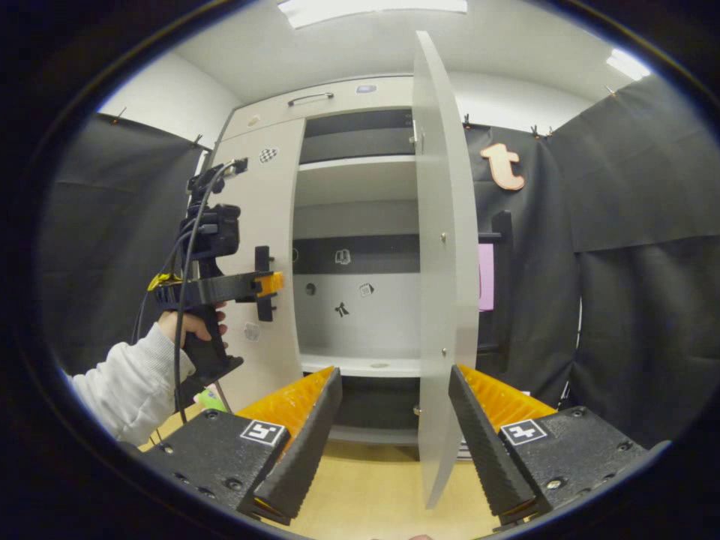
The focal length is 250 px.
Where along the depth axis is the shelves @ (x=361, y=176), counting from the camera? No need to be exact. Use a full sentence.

Along the camera's viewing axis, the shelves @ (x=361, y=176) is 0.48 m out.

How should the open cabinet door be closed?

Push its free edge gently so it swings on its hinges, keeping hands and grippers out of the gap.

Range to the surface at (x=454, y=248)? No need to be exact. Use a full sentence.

The distance from the camera to the surface at (x=454, y=248) is 0.13 m.

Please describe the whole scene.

A pale cabinet with one door open stands in a room hung with black curtains, with stickers on its front and inside. On the left, a hand in a light sleeve holds a black device with cables and an orange tip by the cabinet. Two black and orange gripper jaws reach in from the bottom of the view.

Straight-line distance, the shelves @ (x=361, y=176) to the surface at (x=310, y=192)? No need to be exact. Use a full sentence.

Between the shelves @ (x=361, y=176) and the surface at (x=310, y=192), the distance is 0.17 m.

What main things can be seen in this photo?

Cabinet, grippers, a hand, dark curtains, ceiling lights

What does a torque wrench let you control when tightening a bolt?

How much turning force is applied

